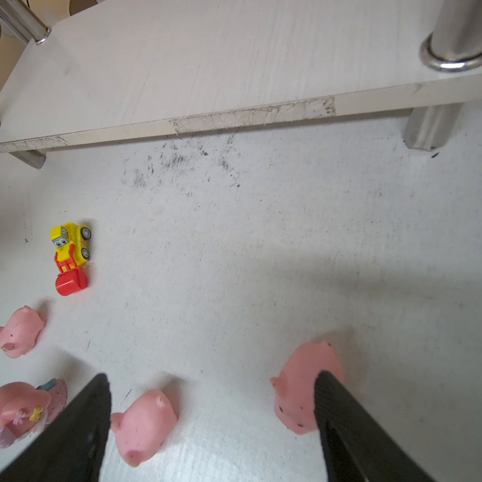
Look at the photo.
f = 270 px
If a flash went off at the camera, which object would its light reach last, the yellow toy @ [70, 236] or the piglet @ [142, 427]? The yellow toy.
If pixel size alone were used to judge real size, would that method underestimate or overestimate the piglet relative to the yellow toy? Overestimate.
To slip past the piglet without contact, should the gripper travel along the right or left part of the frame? Right.
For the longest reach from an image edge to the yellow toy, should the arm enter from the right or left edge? Right.
